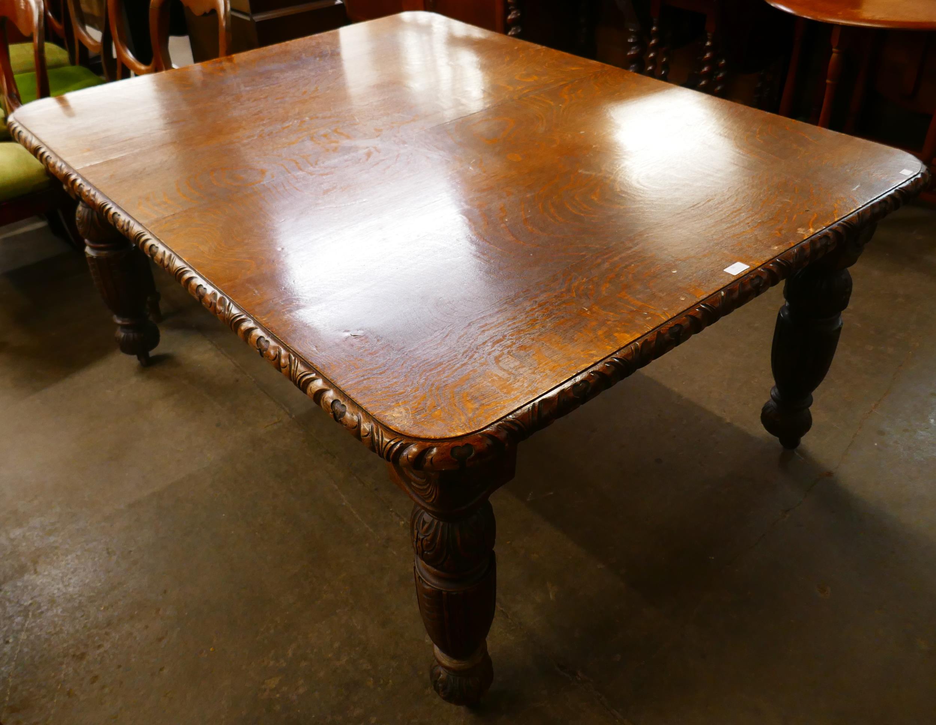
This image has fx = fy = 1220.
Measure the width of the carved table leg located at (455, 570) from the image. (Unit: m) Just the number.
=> 0.17
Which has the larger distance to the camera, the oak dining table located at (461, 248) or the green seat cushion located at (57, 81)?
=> green seat cushion
